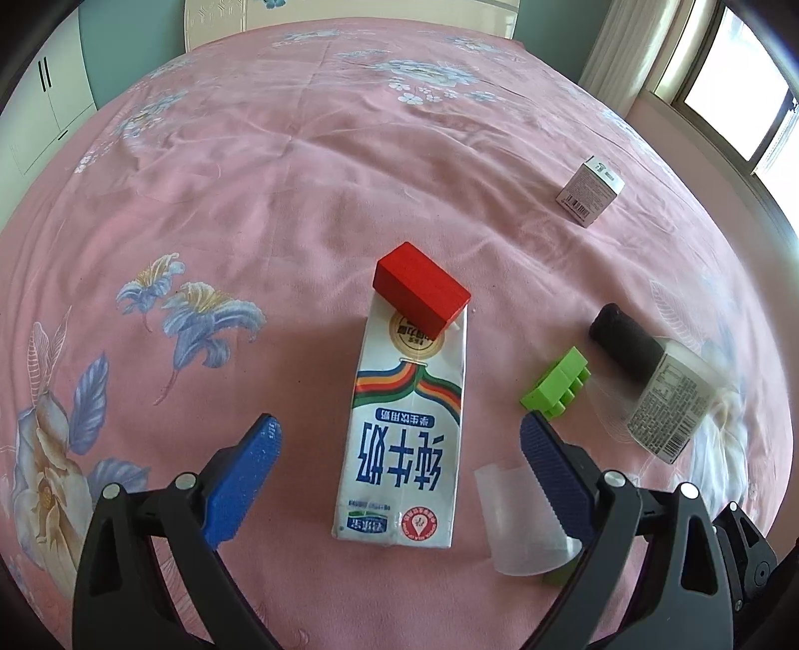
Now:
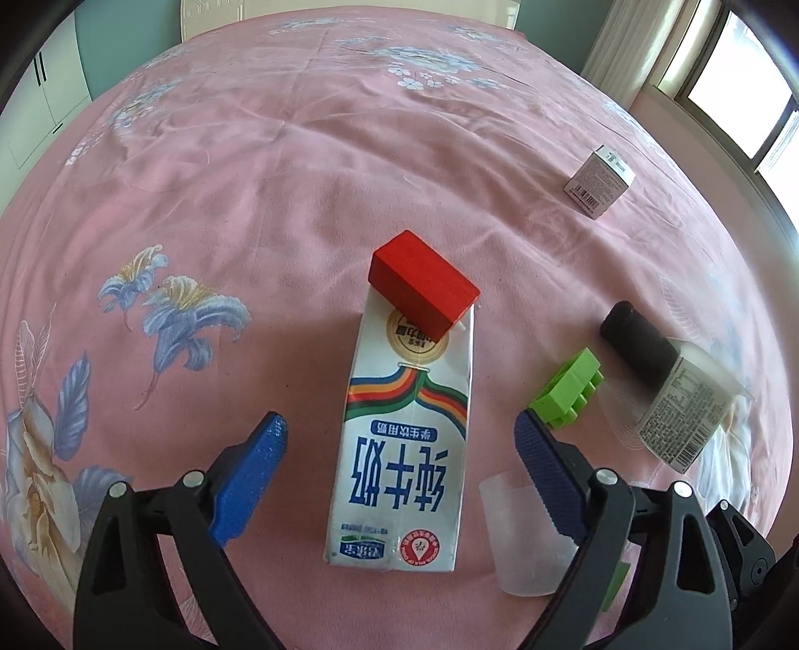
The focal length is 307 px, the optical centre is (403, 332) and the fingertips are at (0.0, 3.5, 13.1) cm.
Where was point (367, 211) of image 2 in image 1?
[370, 224]
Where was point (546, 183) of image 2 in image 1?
[538, 194]
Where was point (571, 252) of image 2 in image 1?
[562, 259]
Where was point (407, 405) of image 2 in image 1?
[407, 395]
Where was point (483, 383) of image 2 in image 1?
[477, 379]
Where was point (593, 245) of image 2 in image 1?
[584, 252]
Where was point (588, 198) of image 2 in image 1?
[579, 207]
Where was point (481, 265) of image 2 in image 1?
[475, 272]
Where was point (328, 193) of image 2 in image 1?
[335, 207]
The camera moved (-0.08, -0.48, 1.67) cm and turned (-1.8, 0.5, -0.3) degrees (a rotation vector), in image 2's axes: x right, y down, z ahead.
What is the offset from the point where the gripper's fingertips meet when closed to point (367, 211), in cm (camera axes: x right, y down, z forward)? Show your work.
In image 1: (370, 224)
Lens distortion: small
With the camera's turn undone = (370, 224) rotated by (1.8, -0.5, 0.3) degrees = (367, 213)
Shift in y = 213 − 211 = 2 px, too small to triangulate
Estimated depth ≈ 19.5 cm
Right of the camera ≈ -2.4 cm
Down from the camera ≈ -8.1 cm
From the fingertips = (right, down, depth) − fingertips = (-2.4, -8.1, 19.5) − (0.0, 3.5, 13.1) = (-2.4, -11.6, 6.4) cm
Between the fingers? no
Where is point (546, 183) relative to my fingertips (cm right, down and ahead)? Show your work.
In image 1: (538, 194)
Lens distortion: too large to triangulate
Estimated depth ≈ 23.5 cm
Right of the camera ≈ 13.1 cm
Down from the camera ≈ -13.6 cm
From the fingertips = (right, down, depth) − fingertips = (13.1, -13.6, 23.5) − (0.0, 3.5, 13.1) = (13.1, -17.1, 10.4) cm
Between the fingers? no
